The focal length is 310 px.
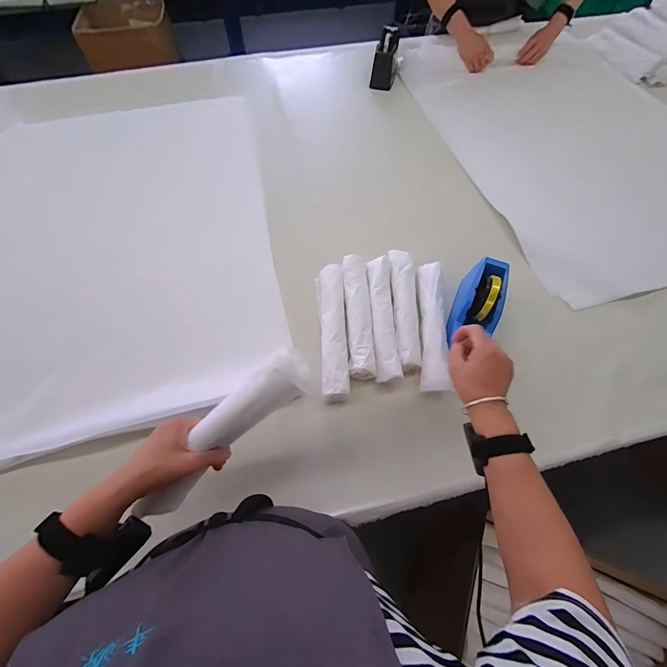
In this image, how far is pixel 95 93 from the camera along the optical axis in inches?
40.10

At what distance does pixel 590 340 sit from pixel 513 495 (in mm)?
457

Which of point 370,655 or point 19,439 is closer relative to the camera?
point 370,655

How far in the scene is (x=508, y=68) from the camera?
109.5 cm

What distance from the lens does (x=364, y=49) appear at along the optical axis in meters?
1.145

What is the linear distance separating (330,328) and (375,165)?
0.565 meters

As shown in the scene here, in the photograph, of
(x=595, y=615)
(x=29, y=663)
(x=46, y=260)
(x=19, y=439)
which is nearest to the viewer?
(x=29, y=663)

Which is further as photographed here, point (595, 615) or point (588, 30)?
point (588, 30)

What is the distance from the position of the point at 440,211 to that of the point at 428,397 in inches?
21.25

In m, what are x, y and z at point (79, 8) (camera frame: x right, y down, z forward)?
(-1.193, -1.528, 1.479)

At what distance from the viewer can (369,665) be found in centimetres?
20.2

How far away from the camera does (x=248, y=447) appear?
0.613 meters

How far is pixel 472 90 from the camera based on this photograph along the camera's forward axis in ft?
3.572

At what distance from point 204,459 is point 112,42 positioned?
196.5 centimetres

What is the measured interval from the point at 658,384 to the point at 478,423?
474 millimetres

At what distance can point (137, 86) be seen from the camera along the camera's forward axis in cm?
104.5

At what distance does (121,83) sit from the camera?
1043mm

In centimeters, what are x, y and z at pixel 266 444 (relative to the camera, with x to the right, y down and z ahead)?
(-13.3, 22.0, 62.3)

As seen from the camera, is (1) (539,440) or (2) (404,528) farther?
(2) (404,528)

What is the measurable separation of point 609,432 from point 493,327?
10.93 inches

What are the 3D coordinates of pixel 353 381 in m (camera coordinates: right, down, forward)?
(0.039, 0.092, 0.605)

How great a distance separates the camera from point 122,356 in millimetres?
683

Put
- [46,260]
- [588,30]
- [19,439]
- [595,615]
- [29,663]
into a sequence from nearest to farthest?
[29,663] → [595,615] → [19,439] → [46,260] → [588,30]
